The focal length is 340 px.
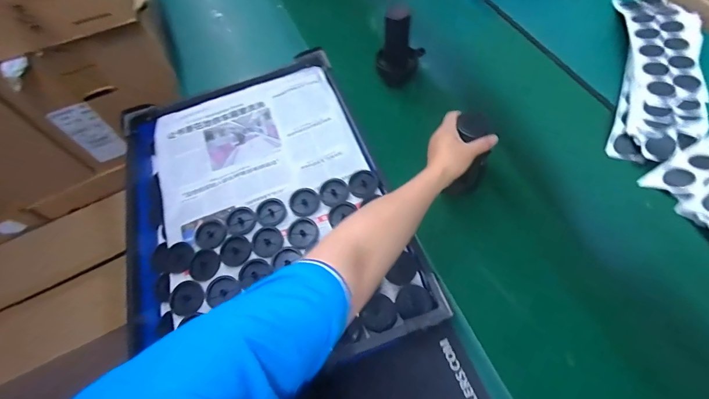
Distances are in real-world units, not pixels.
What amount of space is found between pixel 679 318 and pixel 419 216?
49.9cm

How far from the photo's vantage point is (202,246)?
582 mm

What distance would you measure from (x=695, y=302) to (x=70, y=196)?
4.506 ft

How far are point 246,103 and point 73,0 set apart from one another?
0.321 m

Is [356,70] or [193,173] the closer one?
[193,173]

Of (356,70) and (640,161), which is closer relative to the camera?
(640,161)

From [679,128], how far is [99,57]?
1148 millimetres

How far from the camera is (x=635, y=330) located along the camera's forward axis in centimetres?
59.7

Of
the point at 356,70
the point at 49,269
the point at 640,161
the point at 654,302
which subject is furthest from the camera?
the point at 356,70

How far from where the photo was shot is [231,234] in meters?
0.589

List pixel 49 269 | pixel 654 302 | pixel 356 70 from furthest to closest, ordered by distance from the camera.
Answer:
pixel 356 70 > pixel 49 269 > pixel 654 302

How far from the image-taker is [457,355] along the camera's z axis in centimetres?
51.9

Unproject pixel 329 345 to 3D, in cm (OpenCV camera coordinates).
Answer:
(-2.0, 11.6, 27.5)

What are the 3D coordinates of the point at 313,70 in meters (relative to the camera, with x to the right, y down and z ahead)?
(-0.091, -0.288, 0.766)

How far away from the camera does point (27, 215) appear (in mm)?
883

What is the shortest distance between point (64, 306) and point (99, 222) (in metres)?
0.230

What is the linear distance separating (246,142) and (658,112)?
2.642 feet

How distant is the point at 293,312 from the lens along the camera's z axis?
0.798 ft

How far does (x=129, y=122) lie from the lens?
27.39 inches

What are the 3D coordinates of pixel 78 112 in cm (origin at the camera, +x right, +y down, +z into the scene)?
(-64.3, -20.2, 80.3)

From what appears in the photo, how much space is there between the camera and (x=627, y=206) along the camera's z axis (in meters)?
0.637

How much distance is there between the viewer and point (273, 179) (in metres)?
0.651
